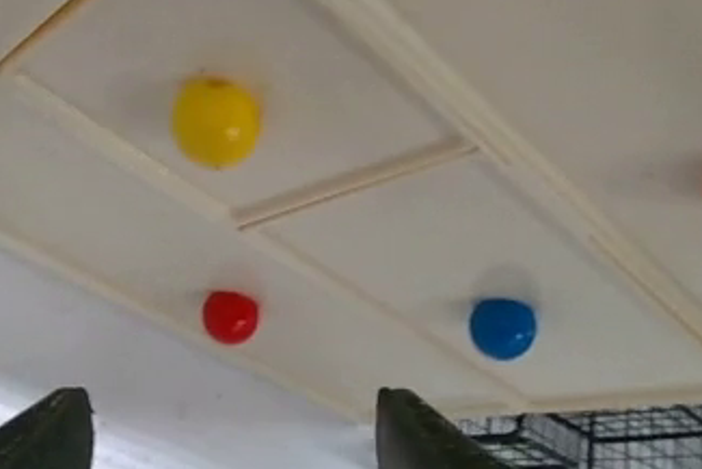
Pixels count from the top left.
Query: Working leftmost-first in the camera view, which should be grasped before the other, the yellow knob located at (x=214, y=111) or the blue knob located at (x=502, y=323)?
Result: the yellow knob
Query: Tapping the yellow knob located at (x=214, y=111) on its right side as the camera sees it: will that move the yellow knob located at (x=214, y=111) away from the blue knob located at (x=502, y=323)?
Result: yes
